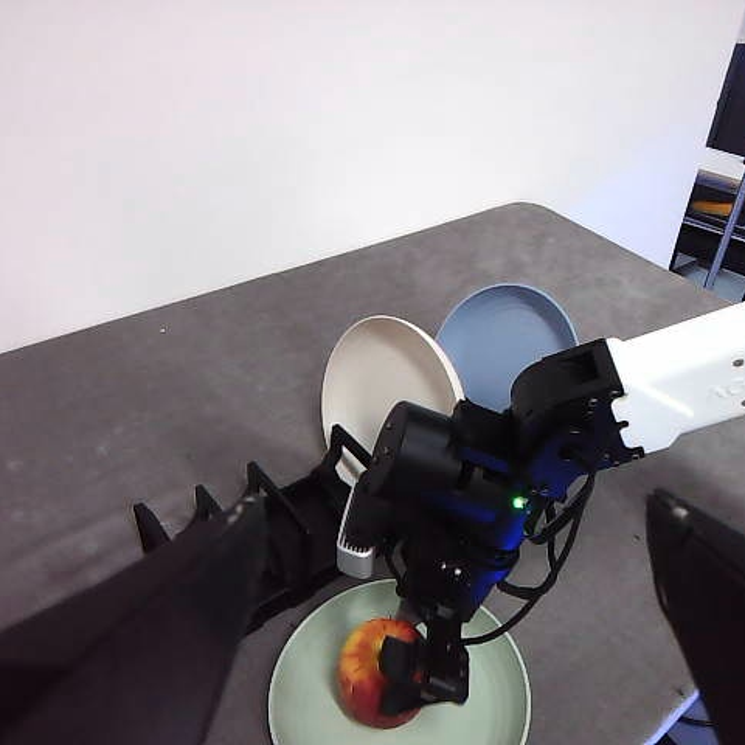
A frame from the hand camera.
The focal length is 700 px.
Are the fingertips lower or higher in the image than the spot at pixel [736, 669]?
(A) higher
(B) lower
(A) higher
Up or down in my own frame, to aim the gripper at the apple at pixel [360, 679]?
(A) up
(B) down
(B) down
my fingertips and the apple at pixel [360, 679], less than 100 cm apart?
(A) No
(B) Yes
(B) Yes
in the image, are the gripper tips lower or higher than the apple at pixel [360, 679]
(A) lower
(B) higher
(B) higher
